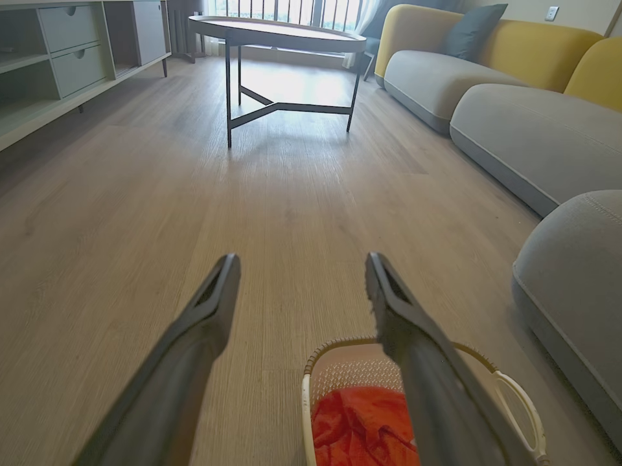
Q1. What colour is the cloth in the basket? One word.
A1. Red

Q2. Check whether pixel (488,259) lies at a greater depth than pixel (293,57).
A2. No.

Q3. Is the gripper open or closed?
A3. The gripper is open.

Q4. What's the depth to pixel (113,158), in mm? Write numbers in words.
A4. One thousand two hundred eighteen millimetres.

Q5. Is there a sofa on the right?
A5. Yes, there is a sofa on the right.

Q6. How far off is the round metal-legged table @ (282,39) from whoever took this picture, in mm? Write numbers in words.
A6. One thousand one hundred eighty millimetres.

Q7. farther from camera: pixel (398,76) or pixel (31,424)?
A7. Pixel (398,76).

